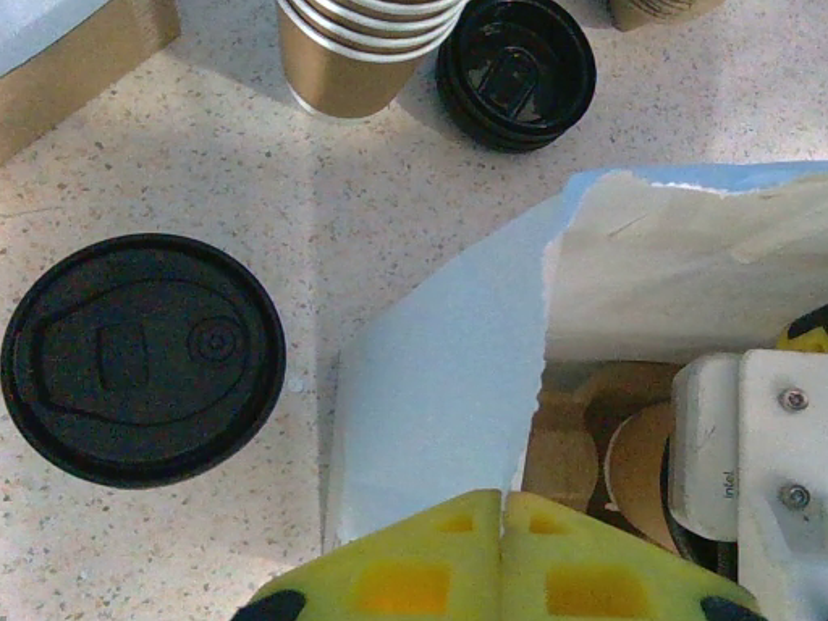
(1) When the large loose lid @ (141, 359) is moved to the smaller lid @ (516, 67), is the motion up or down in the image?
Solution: up
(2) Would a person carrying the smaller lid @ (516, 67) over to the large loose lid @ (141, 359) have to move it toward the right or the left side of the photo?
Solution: left
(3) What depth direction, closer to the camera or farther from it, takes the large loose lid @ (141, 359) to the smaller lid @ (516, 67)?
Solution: farther
